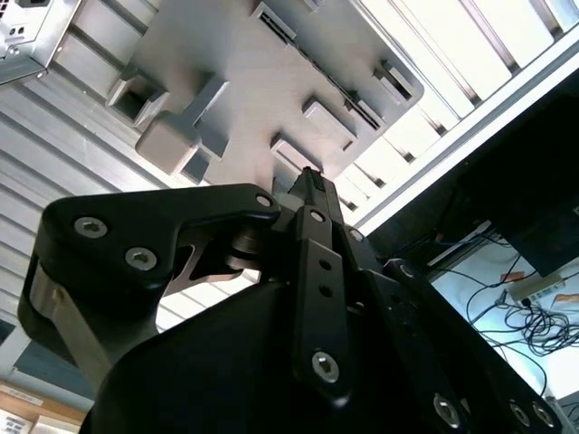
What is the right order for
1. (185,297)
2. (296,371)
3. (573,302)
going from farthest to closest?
(573,302), (185,297), (296,371)

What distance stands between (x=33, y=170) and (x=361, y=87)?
1.140 feet

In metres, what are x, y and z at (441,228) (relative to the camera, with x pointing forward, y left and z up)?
(1.329, -0.570, -0.053)

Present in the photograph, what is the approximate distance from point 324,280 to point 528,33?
0.34 m

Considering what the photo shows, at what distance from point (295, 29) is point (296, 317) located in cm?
28.5

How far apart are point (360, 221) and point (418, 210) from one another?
1.00 meters

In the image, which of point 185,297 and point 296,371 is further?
point 185,297

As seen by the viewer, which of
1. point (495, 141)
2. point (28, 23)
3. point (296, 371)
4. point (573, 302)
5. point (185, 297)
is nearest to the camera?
point (296, 371)

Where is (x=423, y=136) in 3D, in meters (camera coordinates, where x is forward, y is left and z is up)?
(0.356, -0.135, 0.077)

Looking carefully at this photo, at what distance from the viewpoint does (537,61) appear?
0.32 m

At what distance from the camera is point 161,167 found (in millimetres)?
216

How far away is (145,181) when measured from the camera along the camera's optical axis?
1.262 feet

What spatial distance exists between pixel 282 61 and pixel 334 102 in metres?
0.06

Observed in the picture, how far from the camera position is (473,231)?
1.17 metres

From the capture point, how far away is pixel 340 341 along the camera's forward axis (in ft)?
0.24

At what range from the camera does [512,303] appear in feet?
4.72

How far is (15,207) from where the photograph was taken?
401mm

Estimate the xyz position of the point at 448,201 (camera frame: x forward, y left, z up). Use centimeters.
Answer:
(130.1, -58.1, 4.7)

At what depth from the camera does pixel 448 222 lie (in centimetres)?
132.0

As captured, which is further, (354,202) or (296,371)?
(354,202)

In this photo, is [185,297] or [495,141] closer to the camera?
[185,297]

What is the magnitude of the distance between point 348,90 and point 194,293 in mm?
320

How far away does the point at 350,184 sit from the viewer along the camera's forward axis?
38.6 centimetres
